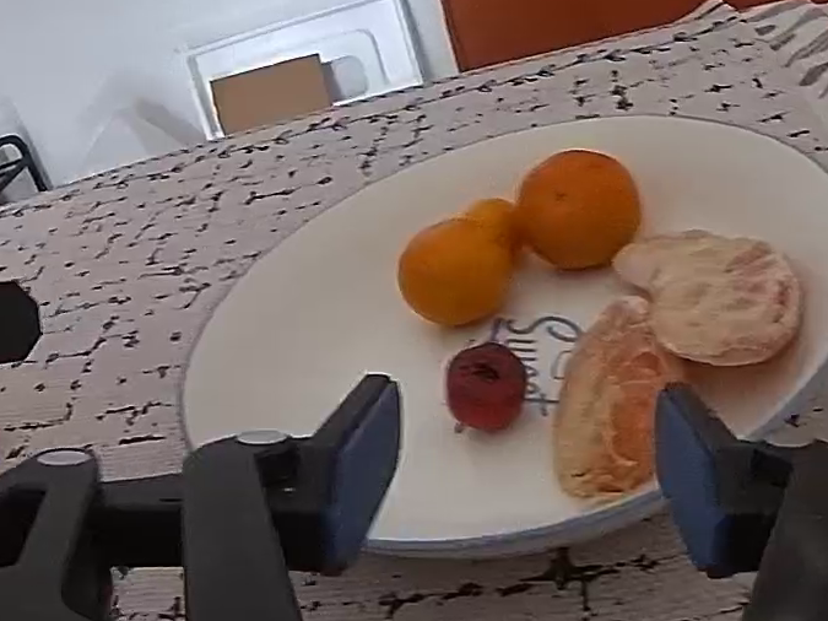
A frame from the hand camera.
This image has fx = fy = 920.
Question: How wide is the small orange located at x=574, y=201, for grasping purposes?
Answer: Just about 4.2 centimeters.

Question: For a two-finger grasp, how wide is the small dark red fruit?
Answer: I'd say 2.3 centimeters.

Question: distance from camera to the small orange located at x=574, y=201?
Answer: Around 30.7 centimeters.

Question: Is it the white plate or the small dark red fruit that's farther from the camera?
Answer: Probably the white plate.

